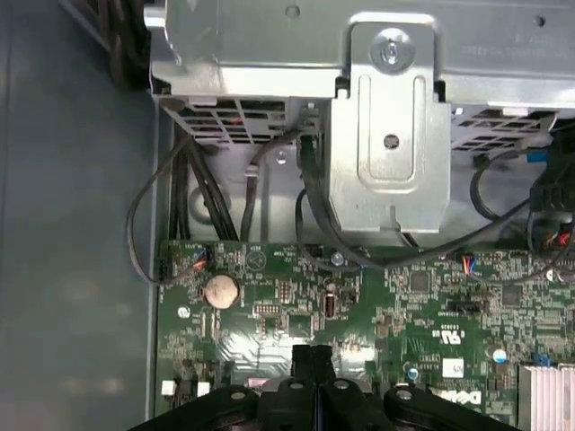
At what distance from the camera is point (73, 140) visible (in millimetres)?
128

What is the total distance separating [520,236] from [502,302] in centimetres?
4.5

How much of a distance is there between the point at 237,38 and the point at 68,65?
6.3 cm

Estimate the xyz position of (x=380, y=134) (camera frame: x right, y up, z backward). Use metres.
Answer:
(0.038, 0.034, -0.141)

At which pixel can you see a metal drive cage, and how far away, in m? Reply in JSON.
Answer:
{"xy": [386, 135], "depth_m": 0.141}

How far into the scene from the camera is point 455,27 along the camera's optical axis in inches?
5.61

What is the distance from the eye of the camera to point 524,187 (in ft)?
0.778

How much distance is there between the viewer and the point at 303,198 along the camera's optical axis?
0.235 metres

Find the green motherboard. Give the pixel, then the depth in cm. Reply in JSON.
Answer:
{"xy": [270, 297], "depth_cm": 22.1}

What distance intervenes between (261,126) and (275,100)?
39 mm

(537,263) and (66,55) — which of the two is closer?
(66,55)

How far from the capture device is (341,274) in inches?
8.72

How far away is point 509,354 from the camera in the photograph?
0.221 meters

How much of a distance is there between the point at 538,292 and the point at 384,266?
105mm

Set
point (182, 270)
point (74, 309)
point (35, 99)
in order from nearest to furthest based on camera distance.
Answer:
point (35, 99) → point (74, 309) → point (182, 270)

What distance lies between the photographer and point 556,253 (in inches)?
8.53

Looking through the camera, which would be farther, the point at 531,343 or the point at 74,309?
the point at 531,343

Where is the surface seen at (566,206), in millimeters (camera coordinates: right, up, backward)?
(126, 6, -158)

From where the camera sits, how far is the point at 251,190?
0.777ft
